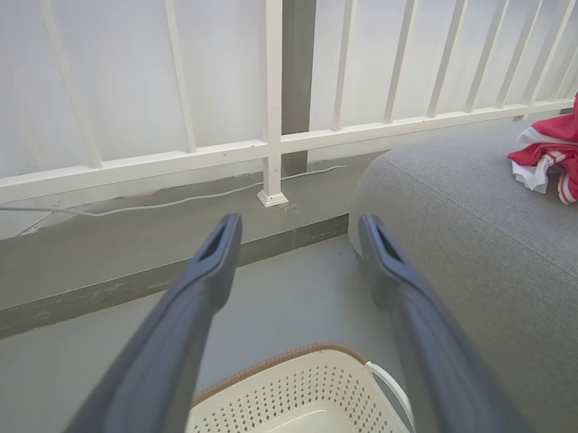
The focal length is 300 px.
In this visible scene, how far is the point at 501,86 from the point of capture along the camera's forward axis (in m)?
1.19

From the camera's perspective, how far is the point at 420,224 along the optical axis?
1.525ft

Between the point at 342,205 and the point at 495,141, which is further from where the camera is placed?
the point at 342,205

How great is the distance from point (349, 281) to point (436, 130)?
723 mm

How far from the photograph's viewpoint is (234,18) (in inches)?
30.04

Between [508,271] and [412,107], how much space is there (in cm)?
94.5

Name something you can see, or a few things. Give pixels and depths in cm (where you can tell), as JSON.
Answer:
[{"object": "grey floor", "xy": [278, 288], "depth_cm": 68.5}, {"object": "pale cable", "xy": [146, 207]}, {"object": "raised step", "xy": [86, 265], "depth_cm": 62.8}]

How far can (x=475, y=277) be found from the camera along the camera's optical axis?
1.294 feet

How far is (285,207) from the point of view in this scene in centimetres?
82.4

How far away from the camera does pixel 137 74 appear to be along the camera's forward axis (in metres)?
0.74

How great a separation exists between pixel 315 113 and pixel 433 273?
704mm

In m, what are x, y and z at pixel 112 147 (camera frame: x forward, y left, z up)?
(0.808, 0.489, 0.193)

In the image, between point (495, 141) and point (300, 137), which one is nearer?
point (495, 141)

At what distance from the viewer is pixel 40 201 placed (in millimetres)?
716

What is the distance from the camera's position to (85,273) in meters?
0.61

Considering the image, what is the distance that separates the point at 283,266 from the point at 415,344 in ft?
2.23

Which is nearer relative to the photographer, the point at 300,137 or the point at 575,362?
the point at 575,362

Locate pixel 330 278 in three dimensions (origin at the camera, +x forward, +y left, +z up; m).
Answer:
(0.716, -0.101, -0.148)
